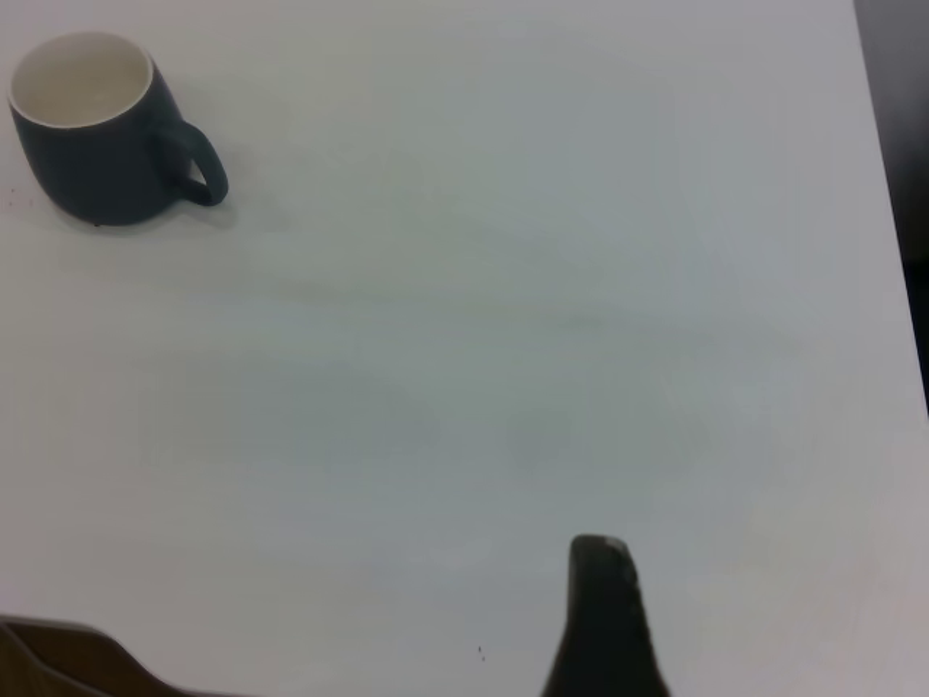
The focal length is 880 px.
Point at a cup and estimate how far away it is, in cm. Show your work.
Position in the image: (111, 148)
Edges: (40, 185), (170, 95)
Apparent size = sqrt((170 - 40)^2 + (185 - 95)^2) = 158 px
Real size ≈ 9.7 cm
Depth = focal length * real size / apparent size = 880 * 9.7 / 158 = 54.0 cm
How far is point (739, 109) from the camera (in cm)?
63.6
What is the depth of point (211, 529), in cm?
47.2
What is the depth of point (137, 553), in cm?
46.5
